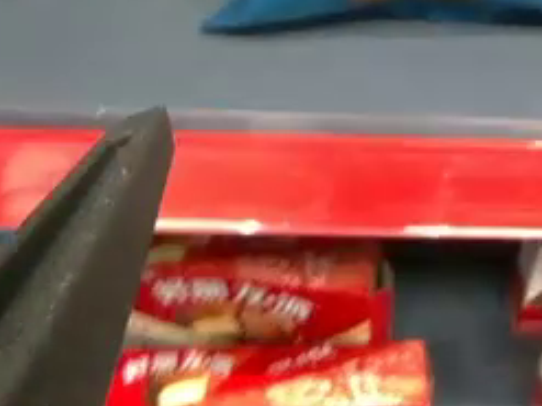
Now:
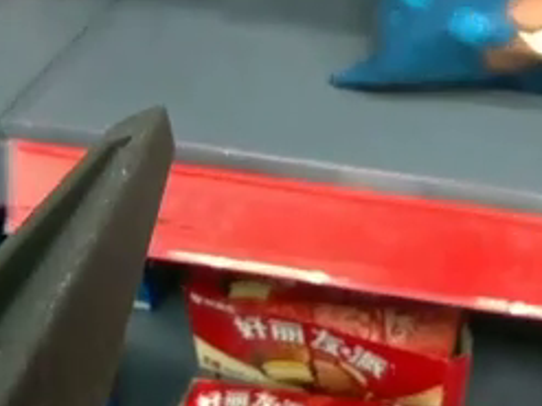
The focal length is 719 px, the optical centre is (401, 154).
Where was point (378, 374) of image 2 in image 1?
[305, 316]
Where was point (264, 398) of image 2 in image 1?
[192, 356]
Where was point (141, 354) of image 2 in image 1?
hidden
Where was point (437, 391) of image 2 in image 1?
[365, 325]
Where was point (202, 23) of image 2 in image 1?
out of view
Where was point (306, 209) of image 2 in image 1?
[188, 159]
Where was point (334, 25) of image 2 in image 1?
out of view
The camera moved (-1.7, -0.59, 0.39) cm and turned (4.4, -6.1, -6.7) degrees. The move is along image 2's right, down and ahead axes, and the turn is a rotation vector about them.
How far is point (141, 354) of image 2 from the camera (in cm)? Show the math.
In image 1: hidden, so can't triangulate
Estimated depth ≈ 65.8 cm
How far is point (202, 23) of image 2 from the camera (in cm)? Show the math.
In image 1: out of view, so can't triangulate
Estimated depth ≈ 38.2 cm
